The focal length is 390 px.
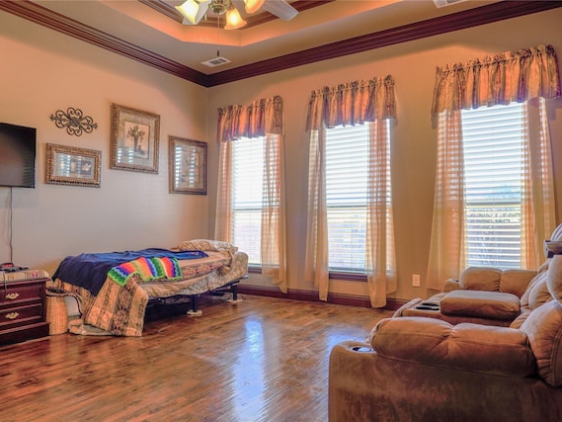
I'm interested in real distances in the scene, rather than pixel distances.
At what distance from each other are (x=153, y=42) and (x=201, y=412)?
4.22 meters

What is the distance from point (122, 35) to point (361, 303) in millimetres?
4150

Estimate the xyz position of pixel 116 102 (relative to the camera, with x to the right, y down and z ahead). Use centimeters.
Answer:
(-197, -130, 465)

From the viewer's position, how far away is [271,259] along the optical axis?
514cm

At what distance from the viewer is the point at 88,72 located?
438 cm

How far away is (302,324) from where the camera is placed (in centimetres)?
383

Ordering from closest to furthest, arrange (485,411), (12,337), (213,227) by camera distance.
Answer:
1. (485,411)
2. (12,337)
3. (213,227)

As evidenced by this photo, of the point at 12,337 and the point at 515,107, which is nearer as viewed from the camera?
the point at 12,337

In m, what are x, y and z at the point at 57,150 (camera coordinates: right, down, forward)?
(-2.33, -0.63, 4.06)

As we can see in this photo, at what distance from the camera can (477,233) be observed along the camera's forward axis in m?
3.94

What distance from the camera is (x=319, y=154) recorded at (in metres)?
4.83

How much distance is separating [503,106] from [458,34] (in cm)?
92

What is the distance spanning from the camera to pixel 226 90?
18.8 feet

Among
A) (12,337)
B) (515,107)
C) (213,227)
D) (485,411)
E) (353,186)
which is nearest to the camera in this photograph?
(485,411)

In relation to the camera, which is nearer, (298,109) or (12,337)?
(12,337)

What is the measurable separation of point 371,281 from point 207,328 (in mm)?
1889

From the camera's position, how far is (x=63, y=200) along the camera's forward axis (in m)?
4.13

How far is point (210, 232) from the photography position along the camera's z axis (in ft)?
19.1

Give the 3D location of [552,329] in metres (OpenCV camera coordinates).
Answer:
(0.84, 0.37, 1.24)

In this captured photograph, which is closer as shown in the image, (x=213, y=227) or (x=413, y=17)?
(x=413, y=17)

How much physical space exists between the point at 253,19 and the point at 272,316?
341cm

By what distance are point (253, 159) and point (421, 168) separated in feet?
7.38

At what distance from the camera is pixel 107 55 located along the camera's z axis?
4.56 m
